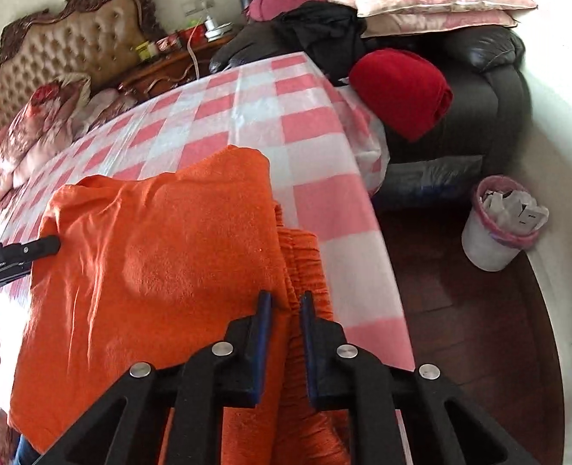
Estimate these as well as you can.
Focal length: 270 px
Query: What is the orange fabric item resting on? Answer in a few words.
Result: A red-and-white checked surface
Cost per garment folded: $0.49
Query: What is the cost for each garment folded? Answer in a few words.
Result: $0.49 per garment
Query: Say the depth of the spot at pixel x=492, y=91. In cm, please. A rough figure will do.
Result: 46 centimetres
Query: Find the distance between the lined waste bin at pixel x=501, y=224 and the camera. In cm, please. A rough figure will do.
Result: 52 centimetres
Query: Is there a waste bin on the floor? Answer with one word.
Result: Yes
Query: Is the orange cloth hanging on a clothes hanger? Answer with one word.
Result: No
